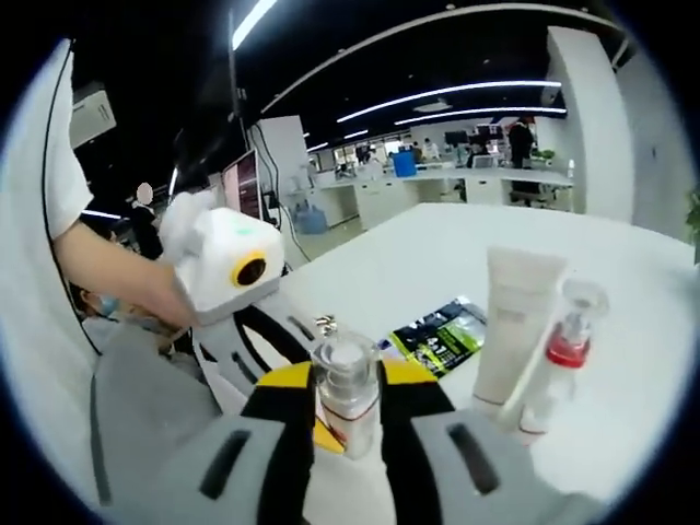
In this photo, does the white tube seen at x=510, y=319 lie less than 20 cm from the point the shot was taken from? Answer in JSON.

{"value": true}

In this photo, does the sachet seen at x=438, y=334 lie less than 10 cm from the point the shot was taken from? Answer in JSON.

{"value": false}

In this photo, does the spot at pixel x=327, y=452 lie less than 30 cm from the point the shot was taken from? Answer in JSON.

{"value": true}

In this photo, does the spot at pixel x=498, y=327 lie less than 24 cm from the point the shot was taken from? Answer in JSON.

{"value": true}

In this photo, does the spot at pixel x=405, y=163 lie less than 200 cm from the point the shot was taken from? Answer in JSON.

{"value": false}

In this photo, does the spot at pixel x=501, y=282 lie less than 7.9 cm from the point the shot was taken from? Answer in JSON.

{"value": false}

